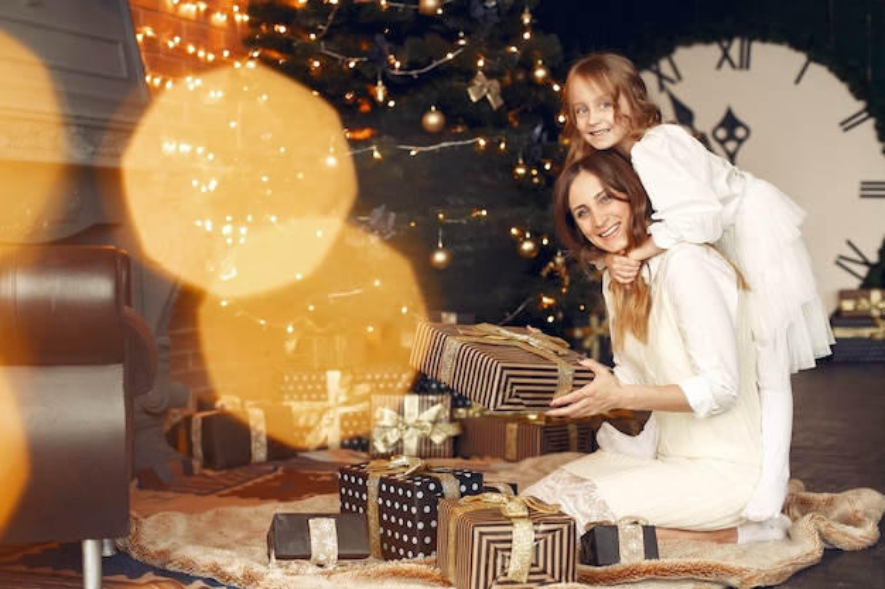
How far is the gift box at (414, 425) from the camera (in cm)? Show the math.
Endpoints: (371, 428), (460, 429)
Actual span ~ 30.4 cm
Span in pixels = sqrt((460 - 371)**2 + (429 - 428)**2) = 89 px
Focal length ~ 1120 px
Distance from the camera = focal length * actual span / span in pixels = 1120 * 30.4 / 89 = 382.6 cm
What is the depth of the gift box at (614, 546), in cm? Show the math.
Endpoints: (580, 546), (657, 541)
Actual span ~ 16.0 cm
Span in pixels = sqrt((657 - 580)**2 + (546 - 541)**2) = 77 px
Distance from the camera = focal length * actual span / span in pixels = 1120 * 16.0 / 77 = 232.7 cm
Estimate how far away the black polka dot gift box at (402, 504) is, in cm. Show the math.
Endpoints: (338, 490), (484, 490)
Actual span ~ 31.2 cm
Span in pixels = 484 - 338 = 146 px
Distance from the camera = focal length * actual span / span in pixels = 1120 * 31.2 / 146 = 239.3 cm
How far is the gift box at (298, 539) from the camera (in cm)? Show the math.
Endpoints: (267, 536), (368, 536)
Actual span ~ 21.3 cm
Span in pixels = 368 - 267 = 101 px
Distance from the camera = focal length * actual span / span in pixels = 1120 * 21.3 / 101 = 236.2 cm
